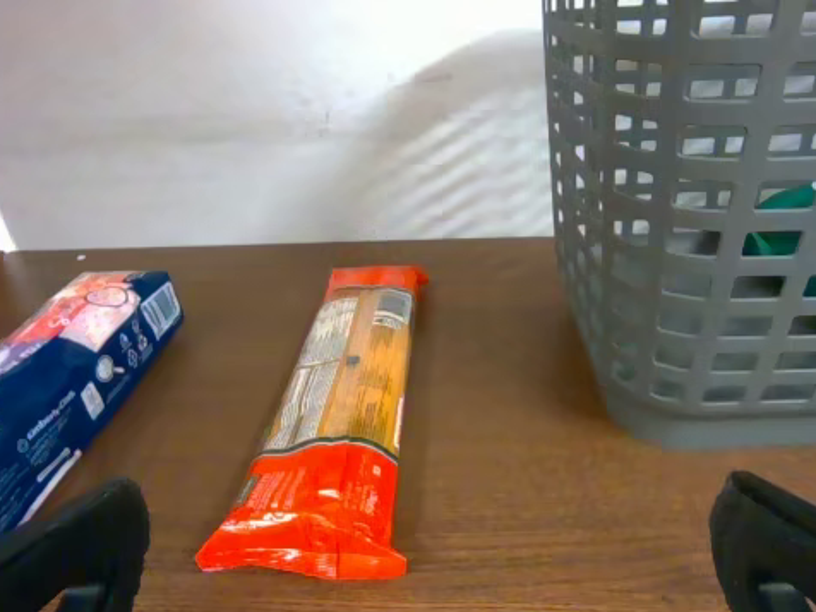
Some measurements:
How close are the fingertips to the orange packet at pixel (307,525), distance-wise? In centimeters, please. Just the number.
19.0

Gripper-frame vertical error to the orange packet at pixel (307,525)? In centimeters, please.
13.3 down

